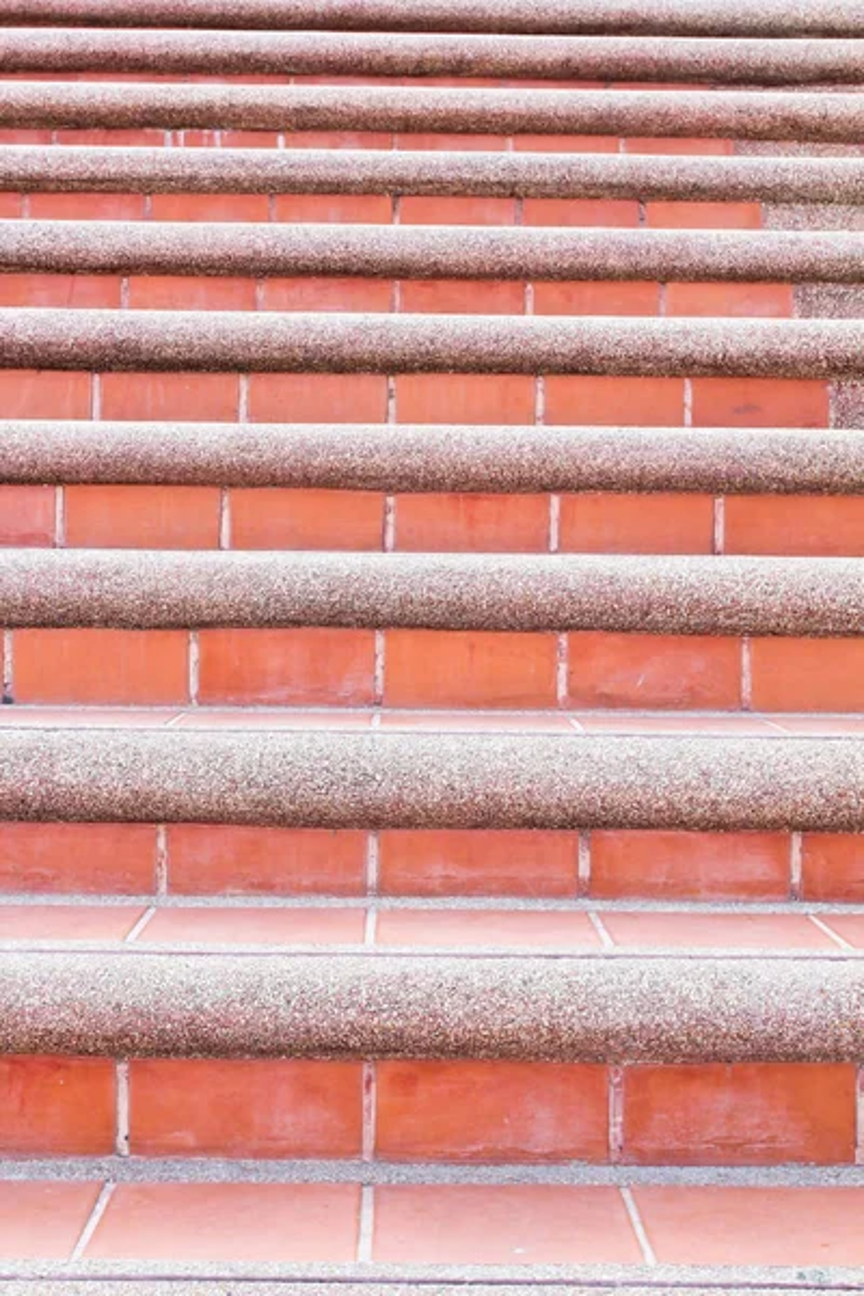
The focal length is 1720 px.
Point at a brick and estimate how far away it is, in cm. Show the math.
Position in the image: (245, 1109)
Opposite edges: (130, 1107), (361, 1109)
Span in pixels = √((361 − 130)² + (1109 − 1107)²) = 231 px
Actual span ≈ 19.9 cm
Depth = focal length × actual span ÷ span in pixels = 1720 × 19.9 ÷ 231 = 148.2 cm
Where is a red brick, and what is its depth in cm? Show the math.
Position in the image: (491, 1111)
Opposite edges: (376, 1111), (608, 1113)
Span in pixels = √((608 − 376)² + (1113 − 1111)²) = 232 px
Actual span ≈ 19.8 cm
Depth = focal length × actual span ÷ span in pixels = 1720 × 19.8 ÷ 232 = 146.8 cm
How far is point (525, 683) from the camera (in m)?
1.809
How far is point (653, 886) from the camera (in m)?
1.637
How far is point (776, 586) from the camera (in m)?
1.787
